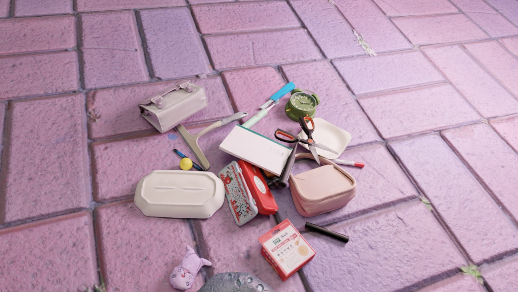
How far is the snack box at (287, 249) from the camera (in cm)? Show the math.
Edges: (271, 228), (301, 267)
Physical size across the view ≈ 13.6 cm
Size in the image = √((301 - 271)² + (267 - 228)²) = 49 px
Focal length ≈ 370 px
Depth = focal length × physical size / size in the image = 370 × 13.6 / 49 = 102.7 cm
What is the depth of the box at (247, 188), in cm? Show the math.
Edges: (233, 160), (254, 217)
Physical size across the view ≈ 18.4 cm
Size in the image = √((254 - 233)² + (217 - 160)²) = 61 px
Depth = focal length × physical size / size in the image = 370 × 18.4 / 61 = 111.6 cm
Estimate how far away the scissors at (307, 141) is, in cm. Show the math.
Edges: (274, 132), (338, 153)
Physical size across the view ≈ 22.6 cm
Size in the image = √((338 - 274)² + (153 - 132)²) = 67 px
Depth = focal length × physical size / size in the image = 370 × 22.6 / 67 = 124.8 cm
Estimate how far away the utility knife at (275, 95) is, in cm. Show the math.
Edges: (262, 108), (294, 83)
Physical size across the view ≈ 15.8 cm
Size in the image = √((294 - 262)² + (108 - 83)²) = 41 px
Depth = focal length × physical size / size in the image = 370 × 15.8 / 41 = 142.6 cm
